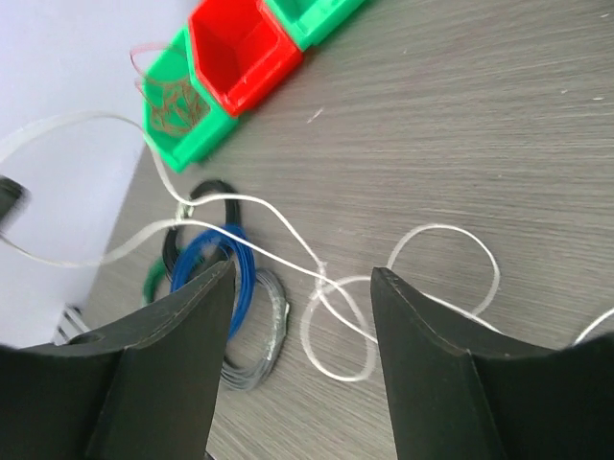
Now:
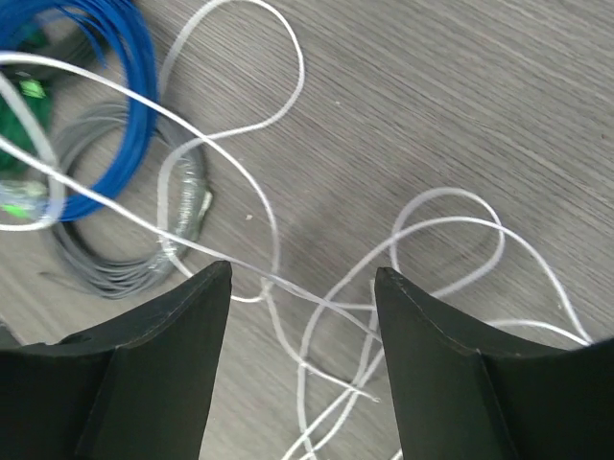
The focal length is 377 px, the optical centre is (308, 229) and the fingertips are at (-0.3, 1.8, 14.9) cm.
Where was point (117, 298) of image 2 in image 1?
[246, 387]
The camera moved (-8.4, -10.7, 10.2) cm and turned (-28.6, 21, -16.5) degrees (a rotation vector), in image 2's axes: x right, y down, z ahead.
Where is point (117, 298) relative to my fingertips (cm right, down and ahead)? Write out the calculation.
In image 1: (246, 387)
Lens distortion: small
With the camera's turn undone = (246, 387) rotated by (28.6, -21, 16.5) degrees = (77, 152)
Disparity in y = 152 - 298 = -146 px
Pixels from centre = 152 - 229 = -77 px
Depth = (focal length * move down - pixels from centre * move ahead) / disparity = (377 * (-10.7) - (-77) * 10.2) / (-146) = (-4033.9 - (-785.4)) / (-146) = -3248.5 / (-146) = 22.2 cm
Right of the camera ≈ -11.4 cm
Down from the camera ≈ 4.1 cm
From the fingertips = (right, down, depth) - fingertips = (-11.4, 4.1, 22.2) - (-0.3, 1.8, 14.9) = (-11.1, 2.3, 7.3) cm
Between the fingers? no
